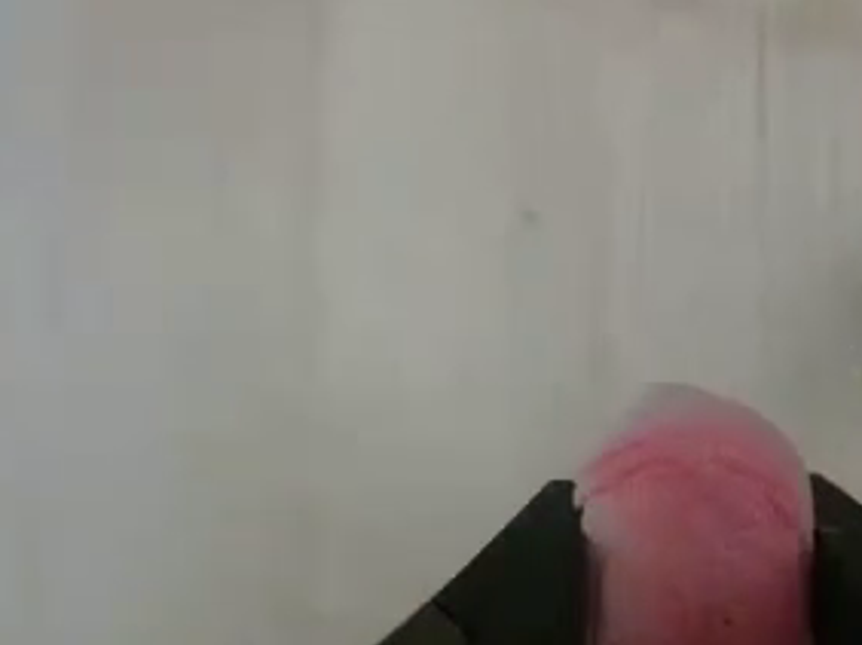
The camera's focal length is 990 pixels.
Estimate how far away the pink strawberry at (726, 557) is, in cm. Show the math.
Physical span ≈ 1.9 cm
Opposite edges: (590, 567), (810, 551)
Span in the image = √((810 - 590)² + (567 - 551)²) = 221 px
Distance = focal length · physical span / span in the image = 990 · 1.9 / 221 = 8.5 cm
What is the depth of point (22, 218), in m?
0.16
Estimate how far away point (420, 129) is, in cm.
16.2
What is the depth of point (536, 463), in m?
0.15
